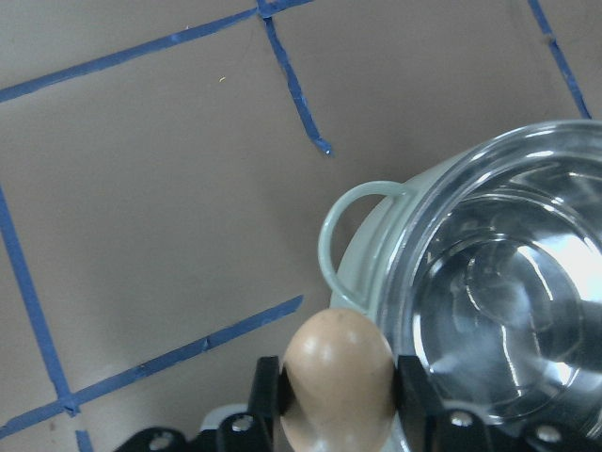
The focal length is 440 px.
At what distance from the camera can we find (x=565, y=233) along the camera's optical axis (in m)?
0.310

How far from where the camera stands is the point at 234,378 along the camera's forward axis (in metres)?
0.327

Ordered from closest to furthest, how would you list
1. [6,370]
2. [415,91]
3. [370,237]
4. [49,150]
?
1. [370,237]
2. [6,370]
3. [49,150]
4. [415,91]

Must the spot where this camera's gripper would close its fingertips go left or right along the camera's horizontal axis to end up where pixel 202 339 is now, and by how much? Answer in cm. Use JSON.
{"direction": "left", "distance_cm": 8.9}

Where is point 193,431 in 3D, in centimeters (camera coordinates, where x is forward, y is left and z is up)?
(31.9, 8.2, -15.1)

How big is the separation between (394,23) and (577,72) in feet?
0.578

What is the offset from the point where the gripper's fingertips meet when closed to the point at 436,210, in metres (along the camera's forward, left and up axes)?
(0.073, -0.059, 0.066)

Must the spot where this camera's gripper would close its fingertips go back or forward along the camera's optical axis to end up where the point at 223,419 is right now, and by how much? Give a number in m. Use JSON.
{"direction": "back", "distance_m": 0.042}

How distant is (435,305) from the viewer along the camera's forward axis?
0.319m

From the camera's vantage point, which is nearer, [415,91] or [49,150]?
[49,150]

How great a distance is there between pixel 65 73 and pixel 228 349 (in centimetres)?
25.0

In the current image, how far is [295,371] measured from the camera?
0.486 feet

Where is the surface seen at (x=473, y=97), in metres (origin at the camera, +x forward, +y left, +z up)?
(0.382, -0.148, 0.112)

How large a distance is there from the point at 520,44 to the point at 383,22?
12.9cm

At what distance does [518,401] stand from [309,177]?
23.0cm

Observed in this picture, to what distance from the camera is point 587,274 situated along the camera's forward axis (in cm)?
31.3

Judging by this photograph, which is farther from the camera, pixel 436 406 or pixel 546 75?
pixel 546 75

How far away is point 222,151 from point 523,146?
0.216m

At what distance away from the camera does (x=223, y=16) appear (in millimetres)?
363

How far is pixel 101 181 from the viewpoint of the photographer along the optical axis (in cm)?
33.4

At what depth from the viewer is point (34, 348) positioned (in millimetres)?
313

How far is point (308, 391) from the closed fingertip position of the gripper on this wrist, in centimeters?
2.1

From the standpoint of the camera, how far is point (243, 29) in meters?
0.363

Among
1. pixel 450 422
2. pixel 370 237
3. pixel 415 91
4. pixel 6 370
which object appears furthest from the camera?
pixel 415 91

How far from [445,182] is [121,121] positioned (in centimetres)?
25.1

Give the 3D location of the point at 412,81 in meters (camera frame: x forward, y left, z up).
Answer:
(0.377, -0.093, 0.124)

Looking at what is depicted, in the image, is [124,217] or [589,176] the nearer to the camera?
[589,176]
